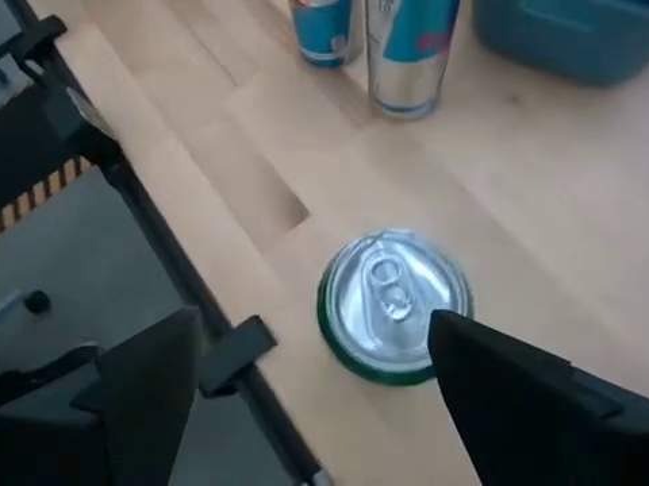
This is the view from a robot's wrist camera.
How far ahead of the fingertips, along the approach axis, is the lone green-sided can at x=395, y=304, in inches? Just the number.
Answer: 2.1
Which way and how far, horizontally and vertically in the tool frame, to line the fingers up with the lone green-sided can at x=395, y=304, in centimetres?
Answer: 3.6 right, 2.4 down
